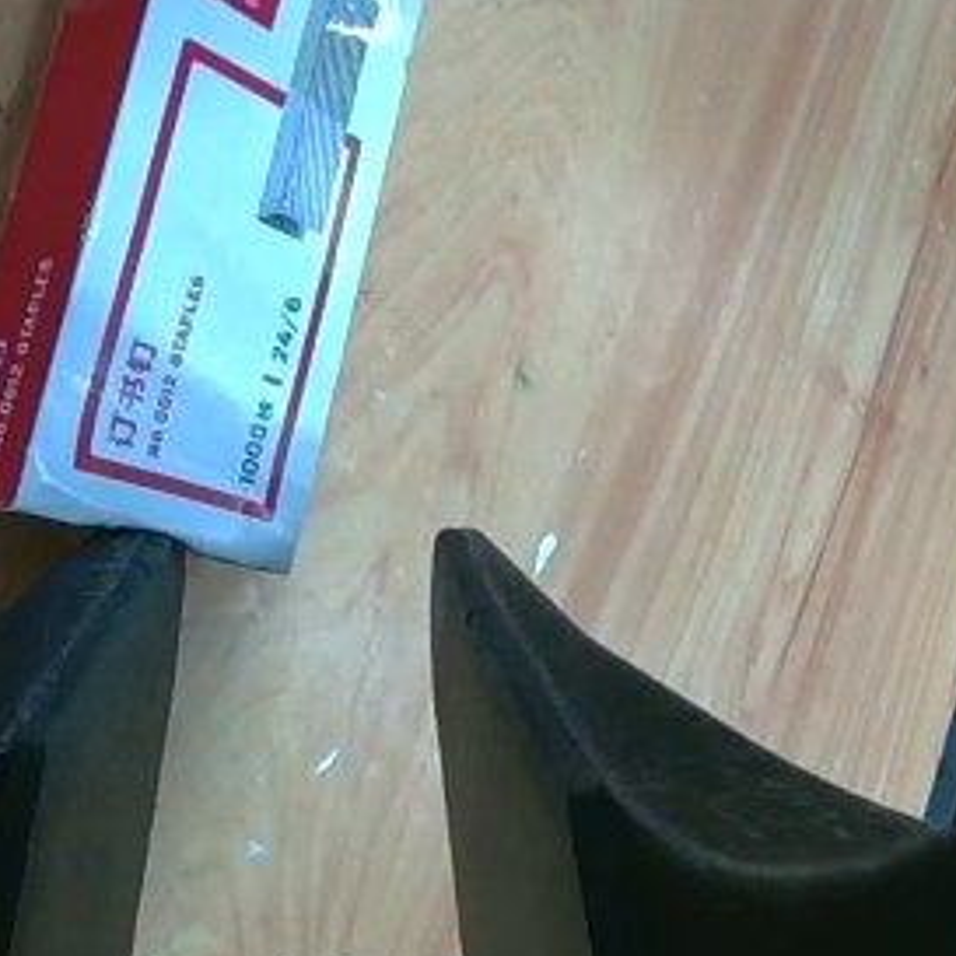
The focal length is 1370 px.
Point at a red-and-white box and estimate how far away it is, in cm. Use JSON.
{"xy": [159, 334], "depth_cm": 13.3}
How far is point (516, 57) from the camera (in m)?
0.19
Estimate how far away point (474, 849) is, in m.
0.10
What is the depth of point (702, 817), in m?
0.07
